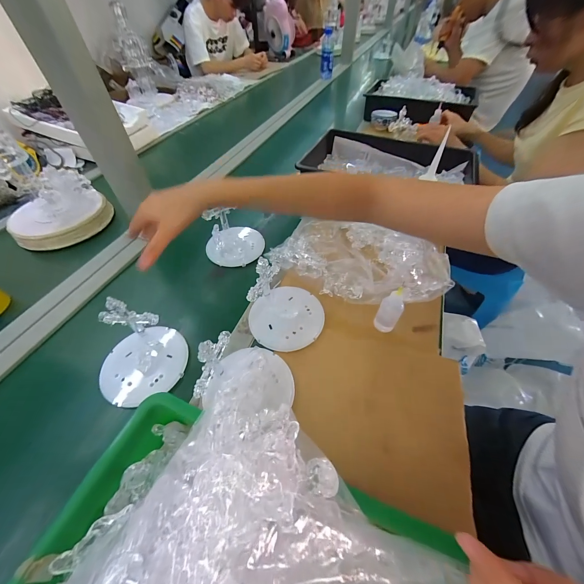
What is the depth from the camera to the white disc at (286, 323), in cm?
44.5
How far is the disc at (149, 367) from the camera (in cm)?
40.2
